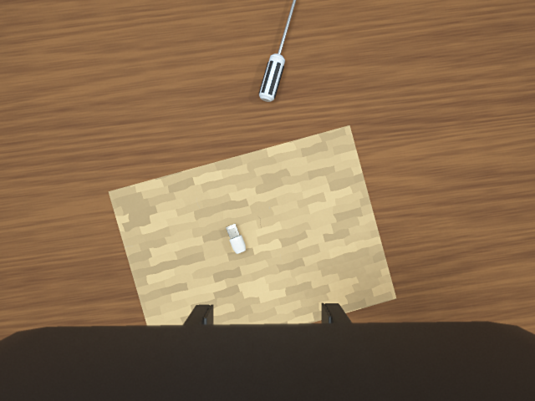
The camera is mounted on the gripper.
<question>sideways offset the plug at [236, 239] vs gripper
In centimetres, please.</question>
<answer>3.5 centimetres left</answer>
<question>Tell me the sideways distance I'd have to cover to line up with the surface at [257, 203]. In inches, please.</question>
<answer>0.5 inches left</answer>
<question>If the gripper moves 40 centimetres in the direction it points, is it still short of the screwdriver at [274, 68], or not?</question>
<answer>No</answer>
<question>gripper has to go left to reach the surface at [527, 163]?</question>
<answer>No</answer>
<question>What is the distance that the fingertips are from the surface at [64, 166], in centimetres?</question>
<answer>36.9 centimetres</answer>
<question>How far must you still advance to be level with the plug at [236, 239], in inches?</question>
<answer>10.2 inches</answer>
